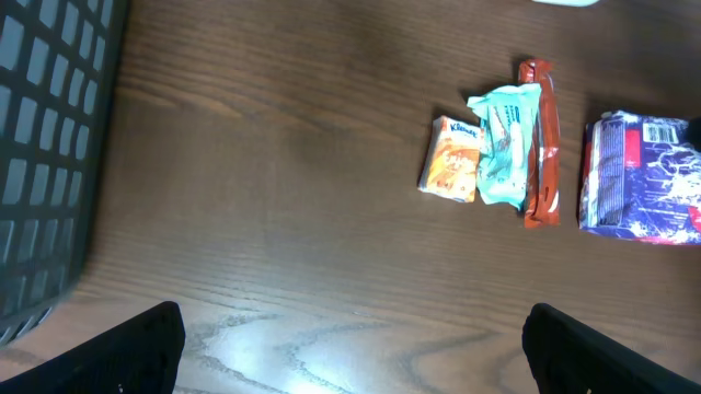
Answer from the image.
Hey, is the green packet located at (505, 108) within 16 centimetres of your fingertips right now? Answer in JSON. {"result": false}
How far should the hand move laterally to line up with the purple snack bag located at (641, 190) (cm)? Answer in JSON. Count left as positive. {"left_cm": -27.5}
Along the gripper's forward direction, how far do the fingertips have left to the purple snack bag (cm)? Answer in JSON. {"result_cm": 23.4}
